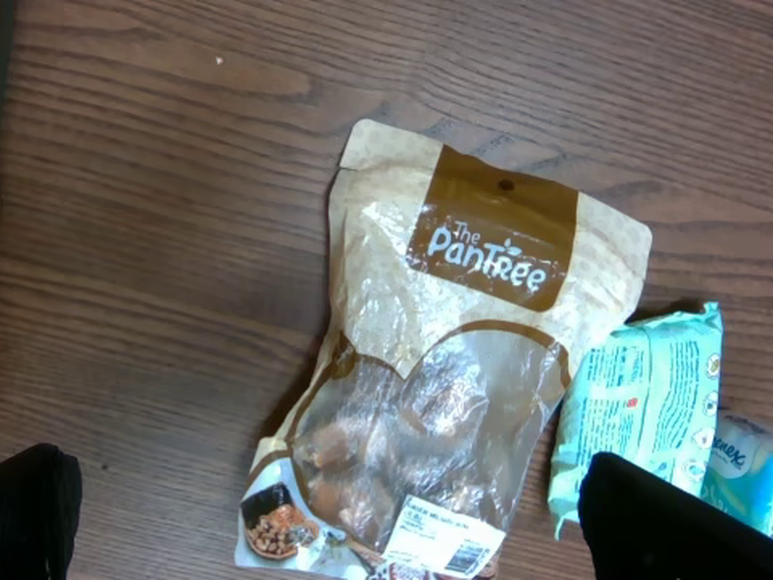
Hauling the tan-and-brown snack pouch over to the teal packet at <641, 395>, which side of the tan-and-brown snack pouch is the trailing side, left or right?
left
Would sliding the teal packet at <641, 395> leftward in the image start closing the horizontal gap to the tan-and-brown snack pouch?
yes
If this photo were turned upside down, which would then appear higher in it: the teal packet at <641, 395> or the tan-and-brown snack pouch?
the teal packet
